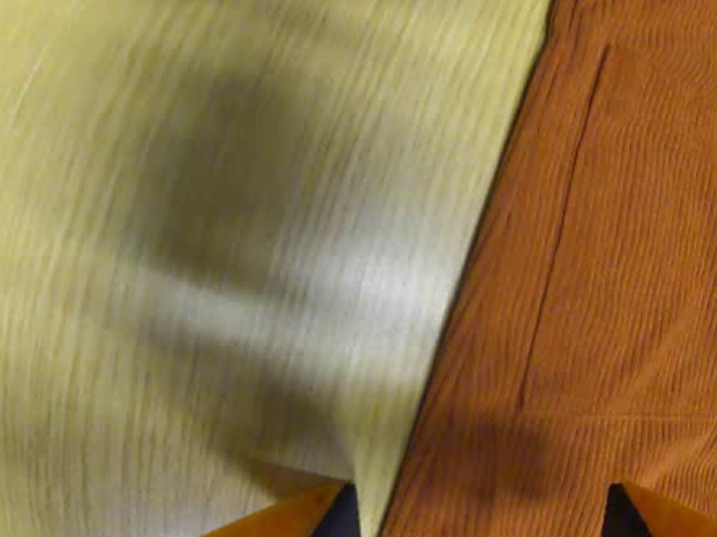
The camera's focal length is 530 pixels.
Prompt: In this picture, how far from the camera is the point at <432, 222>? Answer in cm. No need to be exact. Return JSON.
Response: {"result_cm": 17}

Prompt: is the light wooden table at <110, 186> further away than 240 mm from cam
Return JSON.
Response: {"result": false}

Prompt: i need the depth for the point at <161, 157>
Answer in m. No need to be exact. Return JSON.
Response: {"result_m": 0.15}

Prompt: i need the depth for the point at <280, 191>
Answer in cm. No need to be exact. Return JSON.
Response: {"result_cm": 16}

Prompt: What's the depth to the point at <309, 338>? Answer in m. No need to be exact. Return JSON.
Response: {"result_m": 0.16}

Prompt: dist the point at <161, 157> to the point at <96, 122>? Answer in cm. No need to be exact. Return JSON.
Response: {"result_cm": 3}

